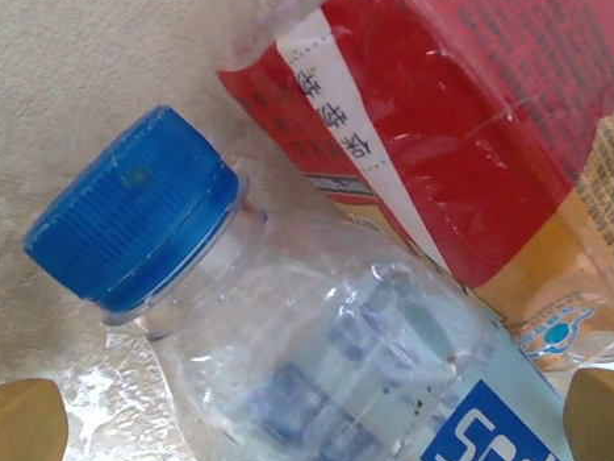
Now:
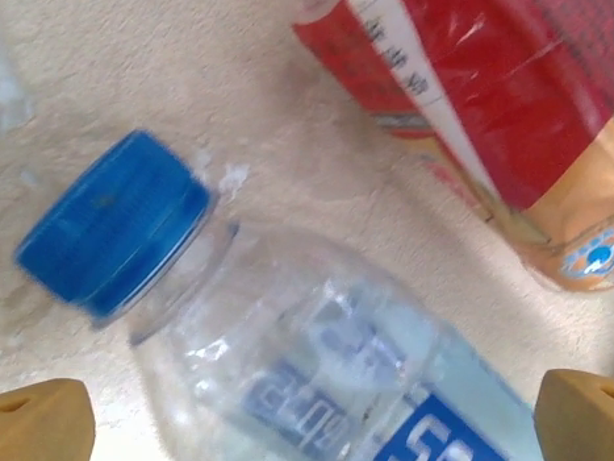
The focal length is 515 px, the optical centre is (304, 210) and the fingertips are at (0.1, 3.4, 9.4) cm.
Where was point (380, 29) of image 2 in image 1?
[315, 82]
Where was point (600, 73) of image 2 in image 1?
[561, 139]
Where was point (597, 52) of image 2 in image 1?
[559, 116]
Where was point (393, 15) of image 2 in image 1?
[330, 66]
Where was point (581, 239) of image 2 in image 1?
[540, 316]
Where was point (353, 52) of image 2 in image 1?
[284, 105]
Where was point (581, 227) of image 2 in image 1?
[540, 304]
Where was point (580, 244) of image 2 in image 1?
[538, 322]
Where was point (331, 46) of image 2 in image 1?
[261, 98]
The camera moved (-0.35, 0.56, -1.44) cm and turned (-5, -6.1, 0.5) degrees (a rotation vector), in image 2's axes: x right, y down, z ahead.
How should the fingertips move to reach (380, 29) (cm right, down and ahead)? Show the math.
In image 1: (315, 82)
Lens distortion: small
Corrected for the turn = (315, 82) rotated by (5, 6.1, -0.5) degrees = (370, 31)
Shift in x = 370 - 380 = -10 px
Pixels from centre = 370 - 304 = 66 px
Depth = (focal length * move right - pixels from centre * move ahead) / shift = (515 * (-0.35) - 66 * (-1.44)) / (-10) = (-180.25 - (-95.04)) / (-10) = -85.21 / (-10) = 8.5 cm
Right of the camera = (x - centre x) * depth / focal length = (380 - 304) * 8.5 / 515 = 1.3 cm
Down from the camera = (y - centre y) * depth / focal length = (29 - 210) * 8.5 / 515 = -3.0 cm
From the fingertips = (right, down, depth) - fingertips = (1.3, -3.0, 8.5) - (0.1, 3.4, 9.4) = (1.2, -6.4, -0.9) cm
Would the fingertips close on that exact spot? no
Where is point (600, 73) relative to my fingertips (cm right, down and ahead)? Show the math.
In image 1: (561, 139)
Lens distortion: small
Corrected for the turn = (561, 139) rotated by (5, 6.1, -0.5) degrees = (638, 84)
Shift in x = 638 - 600 = 38 px
Pixels from centre = 638 - 304 = 334 px
Depth = (focal length * move right - pixels from centre * move ahead) / shift = (515 * (-0.35) - 334 * (-1.44)) / 38 = (-180.25 - (-480.96)) / 38 = 300.71 / 38 = 7.9 cm
Right of the camera = (x - centre x) * depth / focal length = (600 - 304) * 7.9 / 515 = 4.5 cm
Down from the camera = (y - centre y) * depth / focal length = (73 - 210) * 7.9 / 515 = -2.1 cm
From the fingertips = (right, down, depth) - fingertips = (4.5, -2.1, 7.9) - (0.1, 3.4, 9.4) = (4.4, -5.5, -1.5) cm
Would the fingertips close on that exact spot? no
